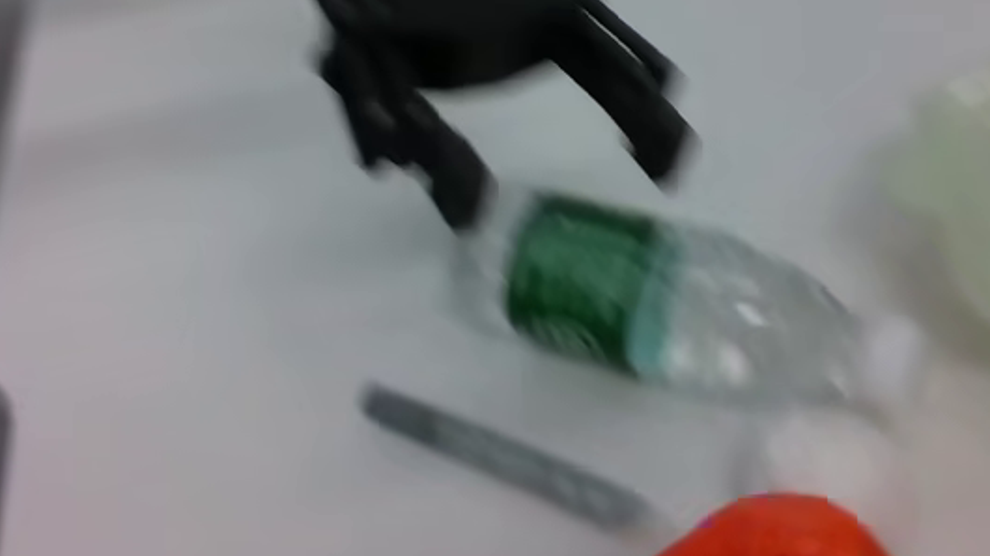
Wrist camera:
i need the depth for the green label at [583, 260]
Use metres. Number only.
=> 0.43
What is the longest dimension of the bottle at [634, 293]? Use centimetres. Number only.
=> 18
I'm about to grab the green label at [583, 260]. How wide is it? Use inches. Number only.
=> 2
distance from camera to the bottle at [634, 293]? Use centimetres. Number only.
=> 42
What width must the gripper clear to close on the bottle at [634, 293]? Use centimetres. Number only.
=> 6
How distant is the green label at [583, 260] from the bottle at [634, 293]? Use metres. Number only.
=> 0.02
